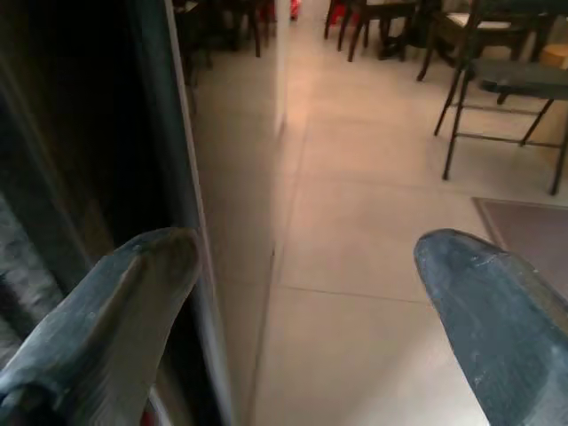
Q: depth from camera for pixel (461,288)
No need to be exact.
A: 80 mm
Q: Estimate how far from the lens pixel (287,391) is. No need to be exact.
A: 797 mm
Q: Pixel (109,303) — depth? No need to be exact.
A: 62 mm
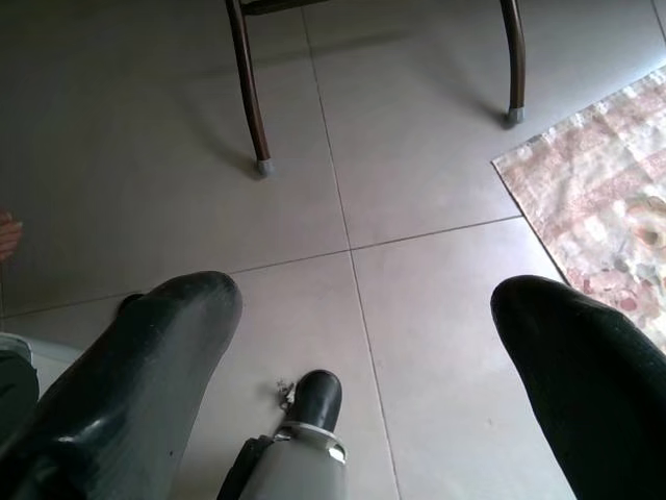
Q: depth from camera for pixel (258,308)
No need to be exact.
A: 676 mm
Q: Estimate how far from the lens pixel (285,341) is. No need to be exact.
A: 662 mm
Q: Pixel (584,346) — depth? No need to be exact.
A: 69 mm
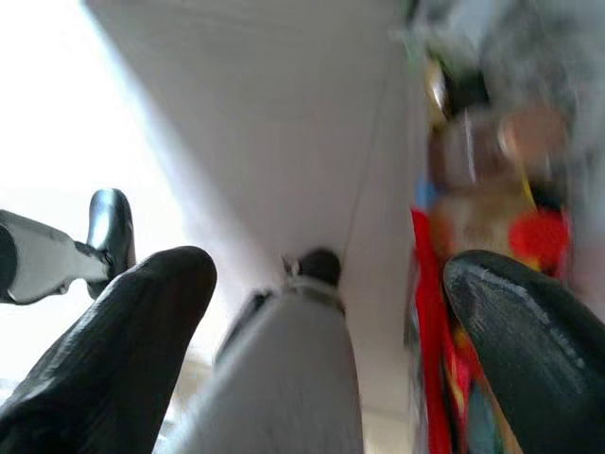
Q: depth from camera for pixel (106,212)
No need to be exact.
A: 640 mm
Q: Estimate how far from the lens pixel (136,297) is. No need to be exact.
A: 69 mm
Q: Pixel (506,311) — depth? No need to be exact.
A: 76 mm
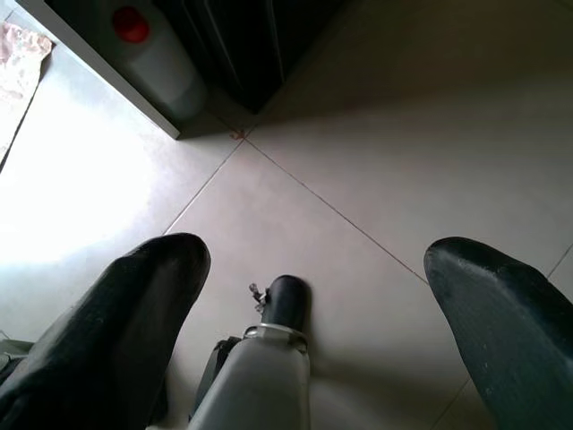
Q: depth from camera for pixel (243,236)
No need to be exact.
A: 671 mm
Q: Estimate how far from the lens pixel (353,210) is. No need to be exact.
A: 661 mm
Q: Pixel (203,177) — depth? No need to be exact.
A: 691 mm
